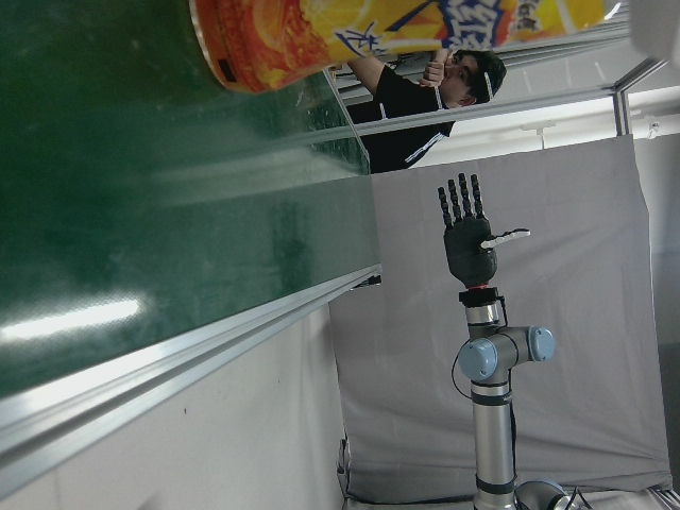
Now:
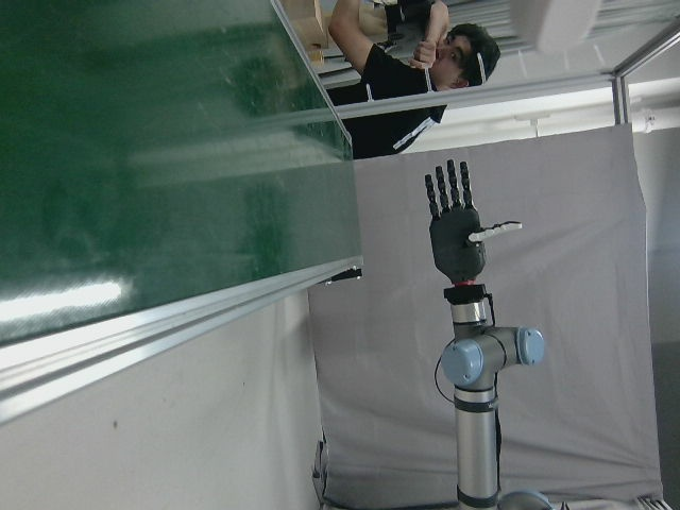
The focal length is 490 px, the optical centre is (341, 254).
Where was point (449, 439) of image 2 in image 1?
[466, 435]
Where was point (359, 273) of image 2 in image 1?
[379, 280]
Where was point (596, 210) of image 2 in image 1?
[600, 217]
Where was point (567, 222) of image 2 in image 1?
[573, 228]
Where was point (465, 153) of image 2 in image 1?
[475, 166]
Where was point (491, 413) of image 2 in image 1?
[506, 406]
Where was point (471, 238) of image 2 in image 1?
[483, 245]
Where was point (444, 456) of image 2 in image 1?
[462, 451]
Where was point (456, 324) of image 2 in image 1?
[470, 325]
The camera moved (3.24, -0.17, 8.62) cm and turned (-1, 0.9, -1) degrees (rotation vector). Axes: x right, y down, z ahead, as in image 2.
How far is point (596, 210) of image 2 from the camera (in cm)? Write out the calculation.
Match in image 1: (600, 217)
Lens distortion: small
With the camera's turn undone = (600, 217) rotated by (1, -0.9, 1) degrees = (591, 213)
Shift in x = 591 − 596 = -5 px, too small to triangulate
Depth by eye ≈ 132.2 cm
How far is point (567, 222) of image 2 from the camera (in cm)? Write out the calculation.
Match in image 1: (573, 228)
Lens distortion: small
With the camera's turn undone = (573, 228) rotated by (1, -0.9, 1) degrees = (564, 224)
Shift in x = 564 − 567 = -3 px, too small to triangulate
Depth by eye ≈ 133.2 cm
